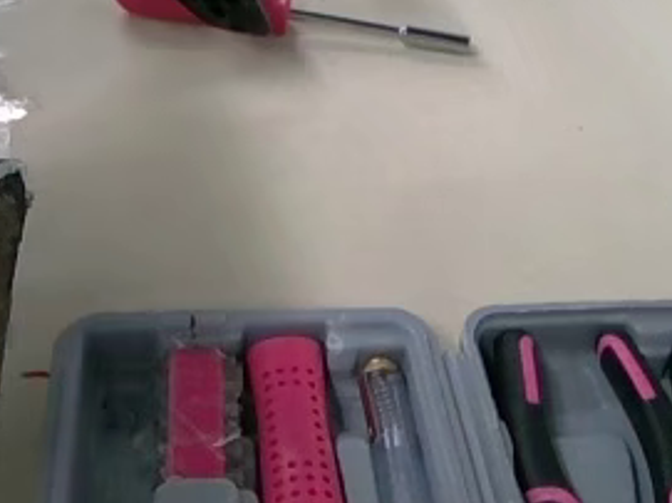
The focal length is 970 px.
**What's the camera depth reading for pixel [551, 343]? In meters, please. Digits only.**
0.320

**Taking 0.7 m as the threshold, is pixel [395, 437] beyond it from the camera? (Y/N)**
N

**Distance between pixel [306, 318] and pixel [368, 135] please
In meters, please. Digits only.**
0.124

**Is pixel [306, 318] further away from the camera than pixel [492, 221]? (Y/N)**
N

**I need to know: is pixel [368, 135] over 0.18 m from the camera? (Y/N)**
Y

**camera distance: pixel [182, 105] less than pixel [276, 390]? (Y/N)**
N

